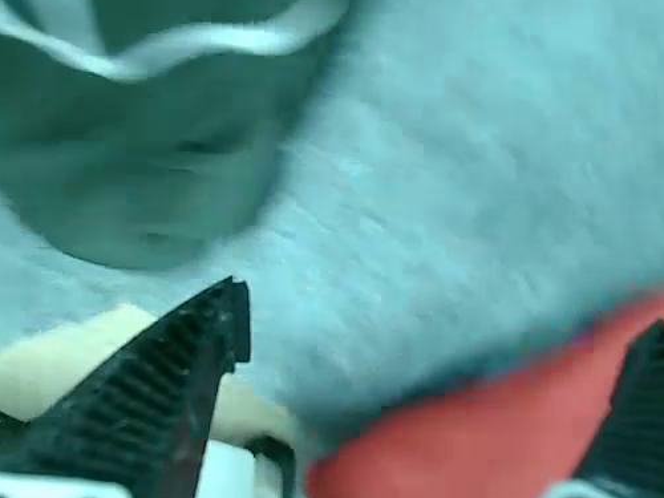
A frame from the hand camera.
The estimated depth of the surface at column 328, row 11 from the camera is 17.1 cm.
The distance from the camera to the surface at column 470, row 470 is 20.2 cm.
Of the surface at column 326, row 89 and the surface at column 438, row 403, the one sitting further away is the surface at column 438, row 403.
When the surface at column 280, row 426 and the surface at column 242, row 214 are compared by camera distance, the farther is the surface at column 280, row 426.
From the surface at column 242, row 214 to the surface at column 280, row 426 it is 9.2 cm.
